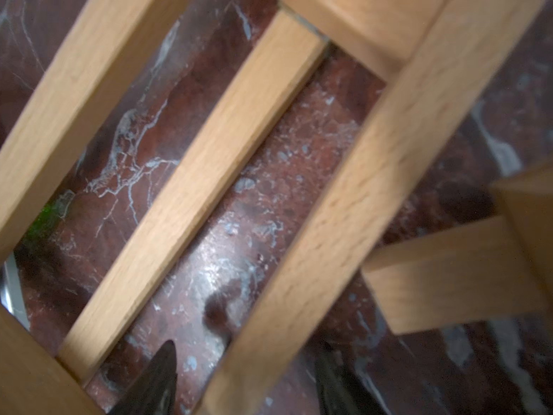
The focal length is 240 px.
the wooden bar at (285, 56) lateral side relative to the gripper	right
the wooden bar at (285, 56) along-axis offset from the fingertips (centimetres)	3
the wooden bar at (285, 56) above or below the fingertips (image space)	above
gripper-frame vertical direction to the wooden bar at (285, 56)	up
